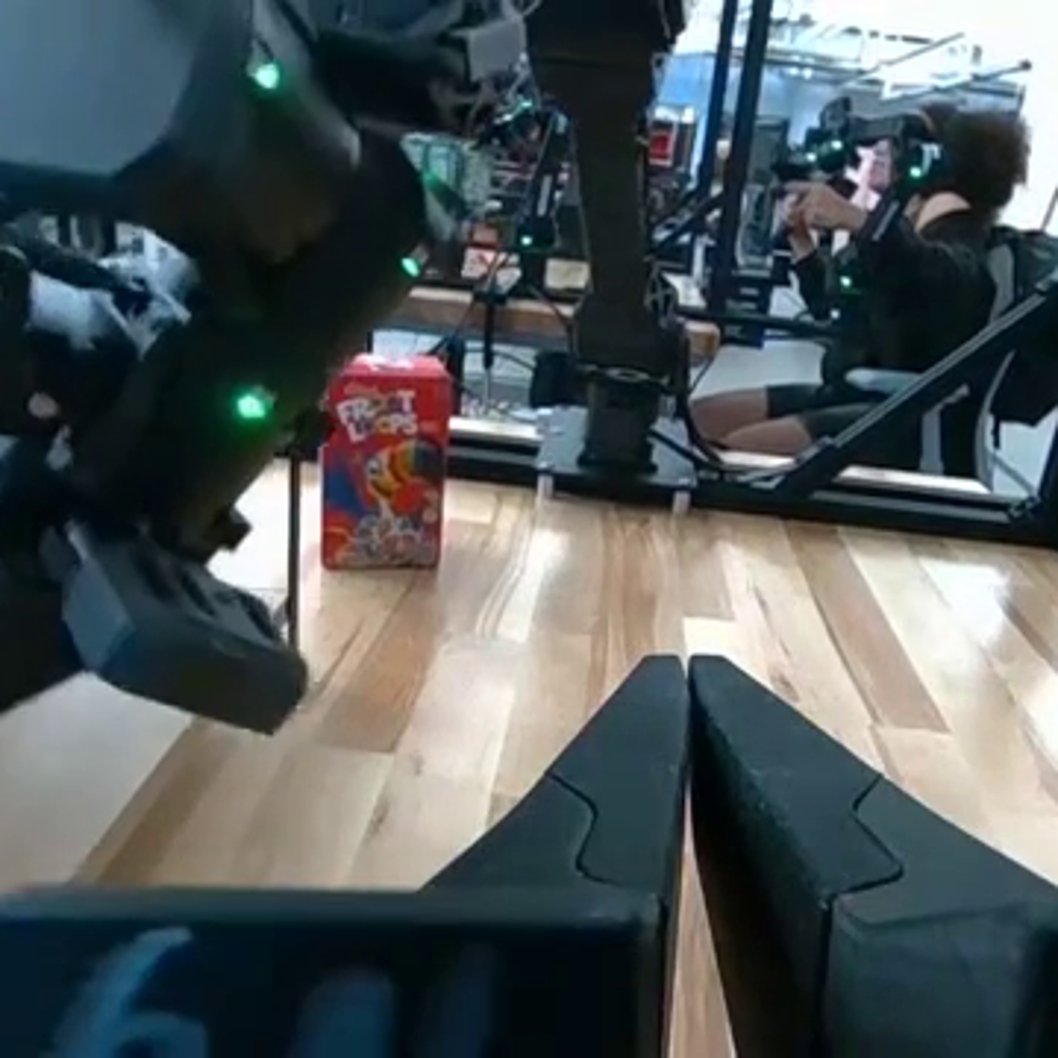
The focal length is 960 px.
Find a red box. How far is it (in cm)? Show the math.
Pixel: (389, 395)
Edge pixels: (375, 566), (392, 361)
Size in the image = √((392 - 375)² + (566 - 361)²) = 206 px
Real size ≈ 12.6 cm
Depth = focal length × real size / size in the image = 960 × 12.6 / 206 = 58.7 cm
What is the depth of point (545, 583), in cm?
59.6
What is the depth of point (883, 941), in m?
0.05
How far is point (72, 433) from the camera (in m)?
0.24
